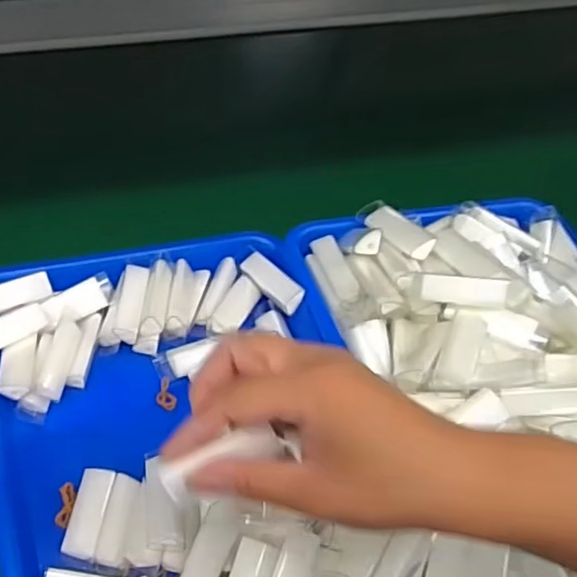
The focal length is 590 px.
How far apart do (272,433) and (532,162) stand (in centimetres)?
184.6

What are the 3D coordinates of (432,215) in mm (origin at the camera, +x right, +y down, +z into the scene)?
(101, -48, 528)

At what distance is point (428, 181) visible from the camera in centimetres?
215.9

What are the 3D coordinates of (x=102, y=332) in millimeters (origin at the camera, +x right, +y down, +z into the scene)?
(-133, 31, 405)

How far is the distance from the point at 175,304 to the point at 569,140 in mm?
1703

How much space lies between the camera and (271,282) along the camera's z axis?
1.504ft

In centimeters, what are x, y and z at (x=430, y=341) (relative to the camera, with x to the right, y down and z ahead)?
(8.5, 4.0, 41.8)

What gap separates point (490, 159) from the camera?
6.659 ft

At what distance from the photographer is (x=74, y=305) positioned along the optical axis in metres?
0.392

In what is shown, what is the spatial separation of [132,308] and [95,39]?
1.147 m

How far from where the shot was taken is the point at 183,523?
12.66 inches

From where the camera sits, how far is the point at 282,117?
87.61 inches

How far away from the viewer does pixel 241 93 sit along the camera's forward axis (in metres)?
2.184

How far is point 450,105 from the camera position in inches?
81.21

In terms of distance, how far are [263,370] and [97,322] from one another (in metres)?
0.192

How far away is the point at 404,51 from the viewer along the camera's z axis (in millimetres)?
2061

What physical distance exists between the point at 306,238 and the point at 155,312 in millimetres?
139

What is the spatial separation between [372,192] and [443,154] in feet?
0.909
